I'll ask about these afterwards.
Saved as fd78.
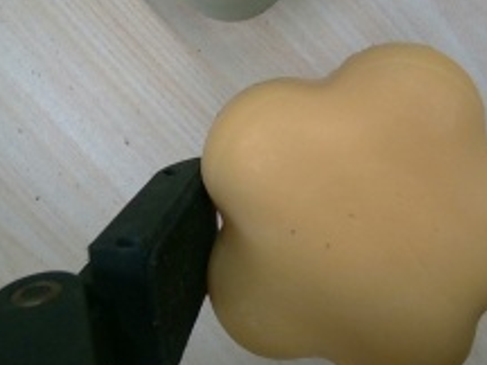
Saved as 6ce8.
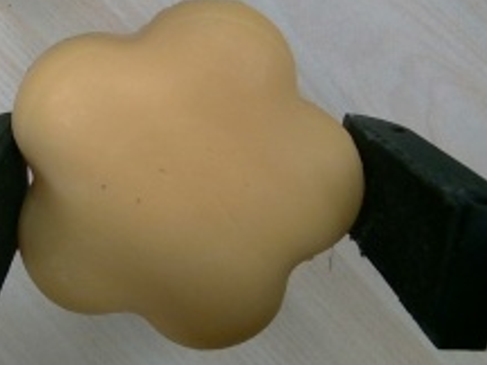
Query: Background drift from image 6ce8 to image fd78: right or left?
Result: Right.
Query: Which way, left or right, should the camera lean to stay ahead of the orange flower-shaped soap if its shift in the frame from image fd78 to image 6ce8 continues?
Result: Left.
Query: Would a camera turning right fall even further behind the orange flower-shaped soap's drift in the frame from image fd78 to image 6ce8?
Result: Yes.
